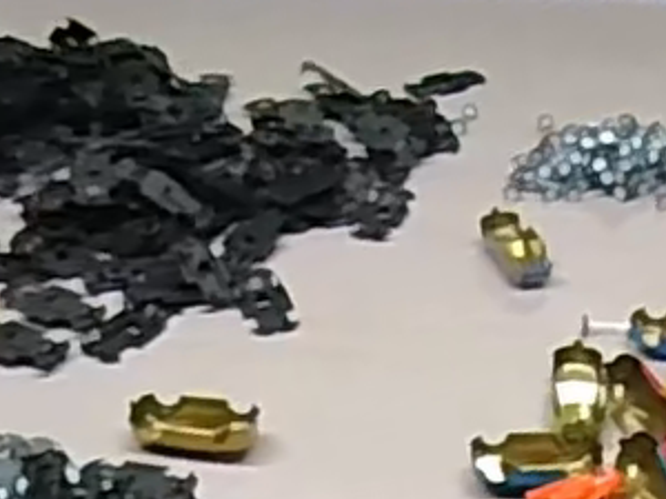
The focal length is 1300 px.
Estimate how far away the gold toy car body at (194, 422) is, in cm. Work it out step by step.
Edge pixels: (128, 420), (258, 431)
Real span ≈ 6.6 cm
Span in the image = √((258 - 128)² + (431 - 420)²) = 130 px
Distance from the camera = focal length · real span / span in the image = 1300 · 6.6 / 130 = 66.0 cm
